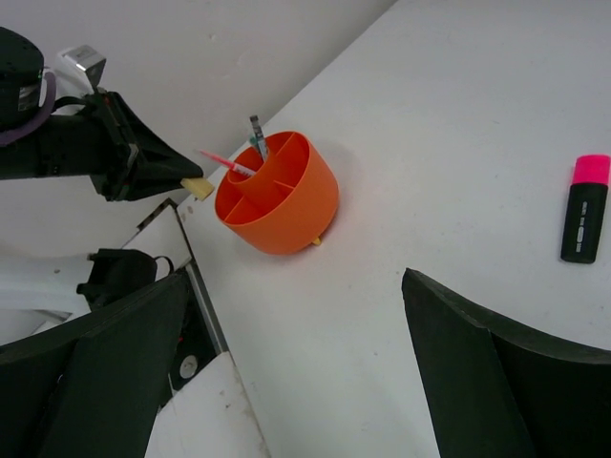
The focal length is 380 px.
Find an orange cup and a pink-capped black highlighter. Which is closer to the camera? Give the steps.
Orange cup: pixel (281, 207), depth: about 41.3 cm
Pink-capped black highlighter: pixel (590, 176), depth: about 32.7 cm
Comparison: 32.7 < 41.3
Answer: pink-capped black highlighter
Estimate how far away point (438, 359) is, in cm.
10.9
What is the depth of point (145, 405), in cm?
11.1
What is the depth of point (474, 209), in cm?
39.0
